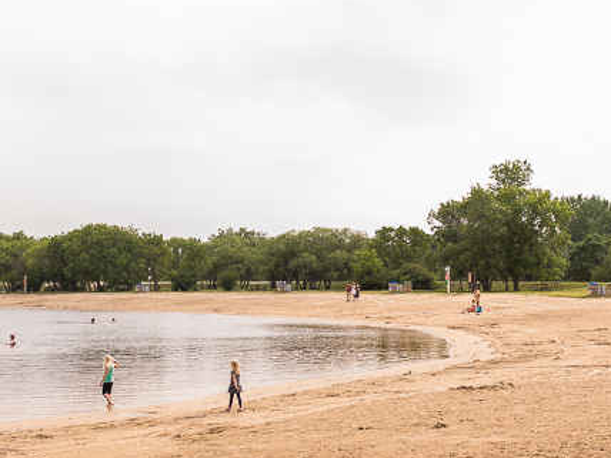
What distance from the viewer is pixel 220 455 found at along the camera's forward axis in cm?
1599

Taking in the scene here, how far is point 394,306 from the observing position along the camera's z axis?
259 ft

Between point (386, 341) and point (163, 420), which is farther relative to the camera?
point (386, 341)

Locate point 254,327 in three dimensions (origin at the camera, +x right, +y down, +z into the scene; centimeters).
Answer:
(-436, 852, 6748)

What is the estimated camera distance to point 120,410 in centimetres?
2465

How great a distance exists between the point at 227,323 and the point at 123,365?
35257mm

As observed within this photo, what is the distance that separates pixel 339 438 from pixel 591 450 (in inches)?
207

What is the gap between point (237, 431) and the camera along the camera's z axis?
61.8 ft

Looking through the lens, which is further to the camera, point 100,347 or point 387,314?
point 387,314

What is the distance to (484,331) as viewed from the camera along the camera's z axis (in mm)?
48490

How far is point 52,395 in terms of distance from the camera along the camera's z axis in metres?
29.7

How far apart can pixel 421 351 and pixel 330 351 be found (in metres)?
5.43

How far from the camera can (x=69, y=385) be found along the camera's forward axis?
107 feet

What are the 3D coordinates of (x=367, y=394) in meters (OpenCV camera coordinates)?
(1.89, 5.06, 23.87)

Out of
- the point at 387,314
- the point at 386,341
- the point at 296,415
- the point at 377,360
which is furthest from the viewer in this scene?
the point at 387,314

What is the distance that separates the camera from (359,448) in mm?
15844

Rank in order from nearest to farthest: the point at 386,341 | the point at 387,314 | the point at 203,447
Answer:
the point at 203,447
the point at 386,341
the point at 387,314

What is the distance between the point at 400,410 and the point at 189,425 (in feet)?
18.1

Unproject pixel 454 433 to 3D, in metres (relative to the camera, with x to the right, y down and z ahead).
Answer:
(3.21, 4.40, 16.81)

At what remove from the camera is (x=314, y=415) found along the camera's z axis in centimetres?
2048

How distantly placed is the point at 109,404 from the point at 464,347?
2040cm

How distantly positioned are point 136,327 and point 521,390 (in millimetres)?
55911

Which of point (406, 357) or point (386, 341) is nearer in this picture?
point (406, 357)
